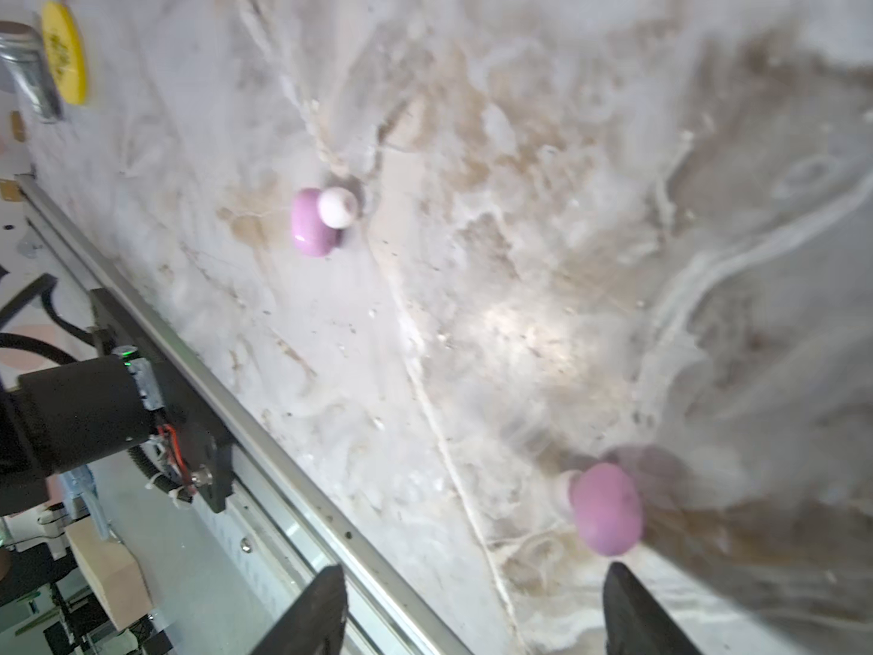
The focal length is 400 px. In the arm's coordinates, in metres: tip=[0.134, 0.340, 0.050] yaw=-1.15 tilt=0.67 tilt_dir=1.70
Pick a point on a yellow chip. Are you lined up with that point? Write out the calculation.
Yellow chip: at (61, 36)
Going straight down, the gripper lands at: (546, 509)
Error right in the picture ≈ -0.319 m
Error up in the picture ≈ 0.178 m
Picture right, in the arm's axes = (cos(yaw), sin(yaw)) = (cos(-1.15), sin(-1.15)) = (0.408, -0.913)
Picture up, in the arm's axes = (-sin(yaw), cos(yaw)) = (0.913, 0.408)
Move = error right × picture right + error up × picture up = -0.319 × (0.408, -0.913) + 0.178 × (0.913, 0.408) = (0.032, 0.364) m
Target = tip + move = (0.134, 0.340) + (0.032, 0.364) = (0.166, 0.704) m
Length of the move = √(0.032² + 0.364²) = 0.365 m
Lined up (within 0.02 m)? 0.365 ≥ 0.02, so no
